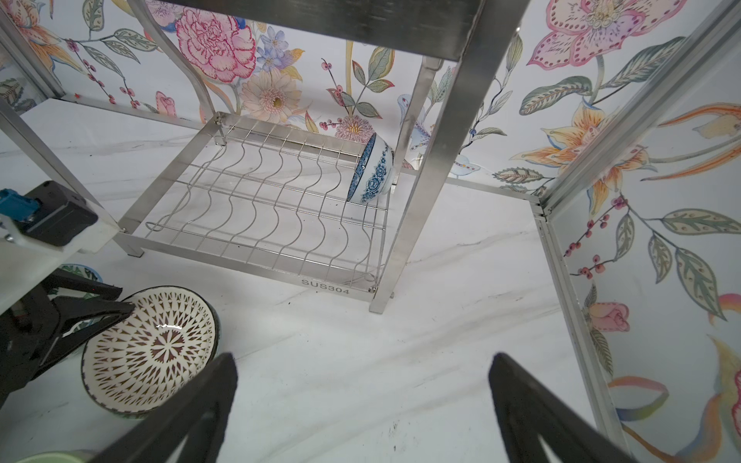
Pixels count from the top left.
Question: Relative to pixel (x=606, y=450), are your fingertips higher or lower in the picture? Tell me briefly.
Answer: The fingertips are higher in the picture.

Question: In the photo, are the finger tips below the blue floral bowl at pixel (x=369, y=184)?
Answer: Yes.

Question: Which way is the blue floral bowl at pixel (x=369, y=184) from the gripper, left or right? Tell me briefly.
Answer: That's right.

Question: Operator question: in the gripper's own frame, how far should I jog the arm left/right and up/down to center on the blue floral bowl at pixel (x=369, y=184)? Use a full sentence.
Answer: The gripper should go 0.017 m to the right and 0.046 m down.

